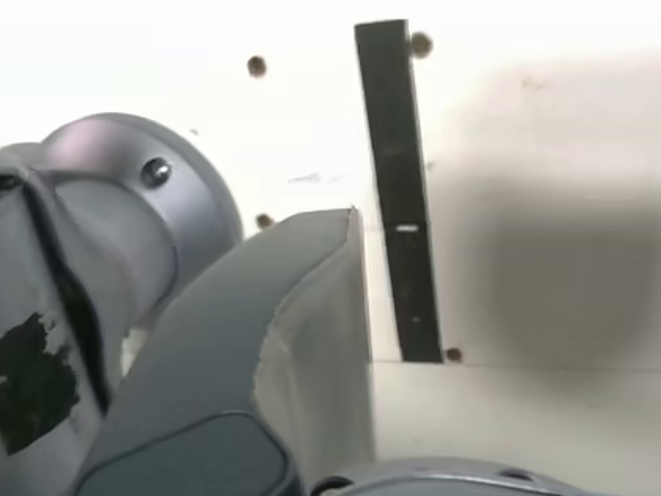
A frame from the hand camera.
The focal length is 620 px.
Input: Which of the two, the spot at 229,364 or the spot at 264,152, is further from the camera?
A) the spot at 229,364 B) the spot at 264,152
Output: B
Input: is the spot at 587,90 further away than 170 millimeters from cam
A) No B) Yes
Output: B
Input: How far is the spot at 264,152 to the spot at 557,184?
A) 118 millimeters B) 54 millimeters C) 25 millimeters
Output: A
Input: What is the depth value of the spot at 46,5?
A) 256 millimeters B) 389 millimeters C) 169 millimeters
Output: A
Input: Find the depth of the spot at 557,184.
A) 231 millimeters B) 135 millimeters C) 79 millimeters D) 394 millimeters
Output: A
